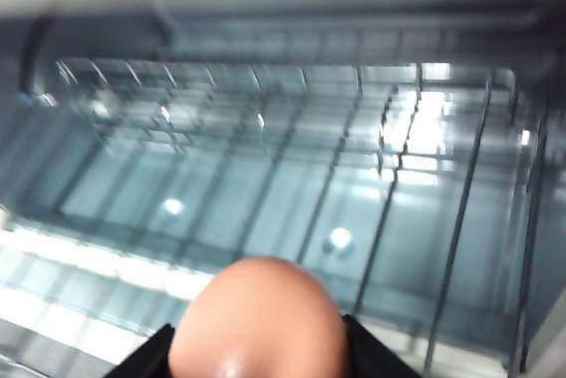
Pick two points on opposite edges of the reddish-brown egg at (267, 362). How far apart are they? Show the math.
Physical span ~ 3.7 cm
Opposite edges: (168, 362), (346, 362)
Apparent span = 346 - 168 = 178 px
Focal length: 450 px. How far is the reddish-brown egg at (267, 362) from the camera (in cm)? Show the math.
Depth = focal length * physical span / apparent span = 450 * 3.7 / 178 = 9.4 cm
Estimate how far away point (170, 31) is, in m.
0.355
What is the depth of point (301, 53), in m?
0.320
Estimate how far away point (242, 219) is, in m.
0.257
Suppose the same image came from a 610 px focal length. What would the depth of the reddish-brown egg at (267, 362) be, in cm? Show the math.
Depth = focal length * physical span / apparent span = 610 * 3.7 / 178 = 12.7 cm
